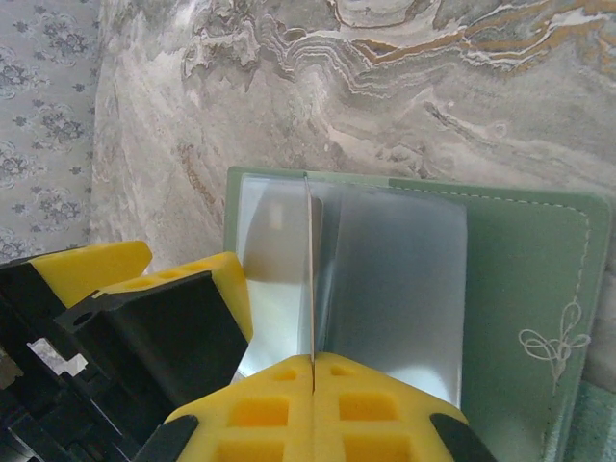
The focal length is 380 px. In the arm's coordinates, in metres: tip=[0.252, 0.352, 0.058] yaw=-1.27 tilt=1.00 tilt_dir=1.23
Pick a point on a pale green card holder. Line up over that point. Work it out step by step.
Pale green card holder: at (537, 243)
Where the gripper would land: (404, 350)
Error right in the image ≈ 0.038 m
Error up in the image ≈ 0.031 m
Image right, in the arm's axes = (cos(yaw), sin(yaw)) = (cos(-1.27), sin(-1.27)) = (0.296, -0.955)
Image up, in the arm's axes = (-sin(yaw), cos(yaw)) = (0.955, 0.296)
Move = error right * image right + error up * image up = 0.038 * (0.296, -0.955) + 0.031 * (0.955, 0.296) = (0.041, -0.027) m
Target = tip + move = (0.252, 0.352) + (0.041, -0.027) = (0.293, 0.325) m
Length of the move = sqrt(0.041^2 + (-0.027)^2) = 0.049 m
Lined up to begin with (within 0.02 m)? 0.049 >= 0.02, so no
